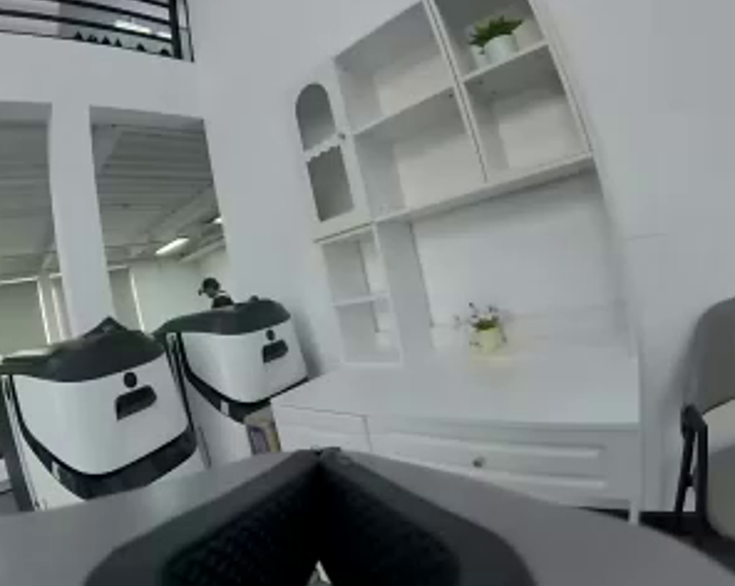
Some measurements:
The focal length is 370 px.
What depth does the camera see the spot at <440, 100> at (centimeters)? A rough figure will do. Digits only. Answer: 108
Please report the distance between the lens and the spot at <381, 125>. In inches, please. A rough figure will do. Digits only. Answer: 47
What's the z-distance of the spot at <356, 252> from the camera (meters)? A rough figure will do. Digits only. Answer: 1.57
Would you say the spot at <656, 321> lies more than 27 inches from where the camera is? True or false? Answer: True.
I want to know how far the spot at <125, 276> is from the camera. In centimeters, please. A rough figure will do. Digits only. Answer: 568
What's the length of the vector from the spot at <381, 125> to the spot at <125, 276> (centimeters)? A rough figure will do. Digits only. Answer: 616
